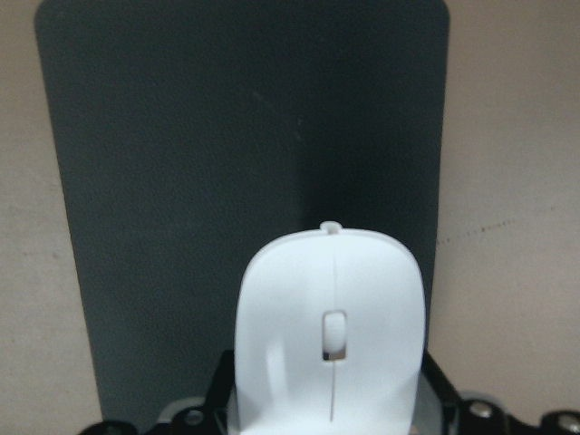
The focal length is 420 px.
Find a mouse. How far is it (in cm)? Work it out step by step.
Location: (331, 312)
Edge pixels: (235, 323), (423, 338)
Span in the image = √((423 − 235)² + (338 − 323)²) = 189 px
Actual span ≈ 5.6 cm
Depth = focal length × actual span ÷ span in the image = 420 × 5.6 ÷ 189 = 12.4 cm
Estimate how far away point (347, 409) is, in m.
0.128
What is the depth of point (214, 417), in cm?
11.2
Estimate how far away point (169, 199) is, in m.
0.183
